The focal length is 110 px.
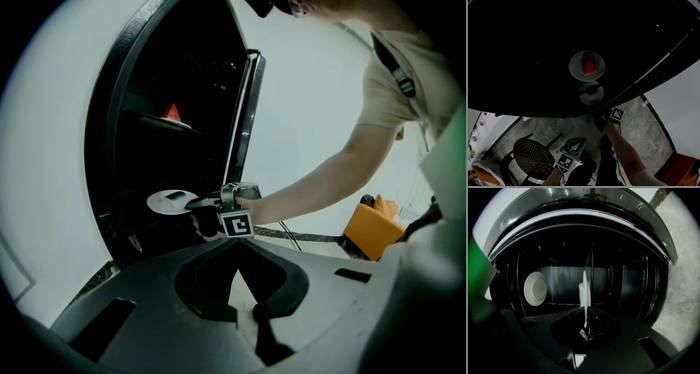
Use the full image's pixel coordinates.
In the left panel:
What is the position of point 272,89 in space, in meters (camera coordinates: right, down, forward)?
(0.253, -0.657, 0.576)

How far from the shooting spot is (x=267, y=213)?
8.52 inches

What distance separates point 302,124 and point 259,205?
0.717 meters

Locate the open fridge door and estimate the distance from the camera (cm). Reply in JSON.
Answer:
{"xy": [245, 125], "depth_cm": 36.1}

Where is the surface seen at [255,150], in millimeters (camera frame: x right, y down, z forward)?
(138, -234, 700)

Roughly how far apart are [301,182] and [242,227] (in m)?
0.145

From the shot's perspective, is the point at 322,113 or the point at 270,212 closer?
the point at 270,212

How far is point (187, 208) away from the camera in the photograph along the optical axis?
270 mm

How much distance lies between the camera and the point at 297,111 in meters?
0.592

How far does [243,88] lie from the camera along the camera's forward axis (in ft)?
1.029

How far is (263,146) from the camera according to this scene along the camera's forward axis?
688 mm

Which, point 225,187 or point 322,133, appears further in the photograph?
point 322,133

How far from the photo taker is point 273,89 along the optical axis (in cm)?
57.5

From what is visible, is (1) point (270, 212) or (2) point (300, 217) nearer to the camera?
(1) point (270, 212)

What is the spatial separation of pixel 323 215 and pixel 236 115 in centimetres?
110.1

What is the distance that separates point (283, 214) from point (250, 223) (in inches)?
3.03

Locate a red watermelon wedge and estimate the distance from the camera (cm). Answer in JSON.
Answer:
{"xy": [173, 118], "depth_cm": 23.5}

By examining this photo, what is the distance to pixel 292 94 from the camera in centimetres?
56.7

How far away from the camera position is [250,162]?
0.722m
